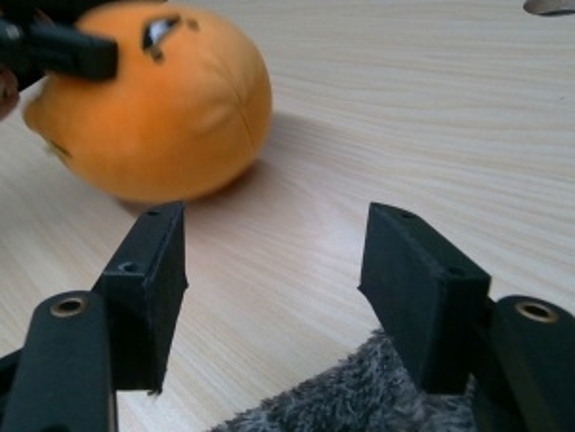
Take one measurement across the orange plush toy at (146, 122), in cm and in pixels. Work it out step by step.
Actual size ≈ 11.4 cm
Endpoints: (106, 190), (212, 13)
Size in the image = √((212 - 106)² + (190 - 13)²) = 206 px
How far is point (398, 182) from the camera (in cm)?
23.5
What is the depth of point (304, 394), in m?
0.127
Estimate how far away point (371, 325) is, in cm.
18.0
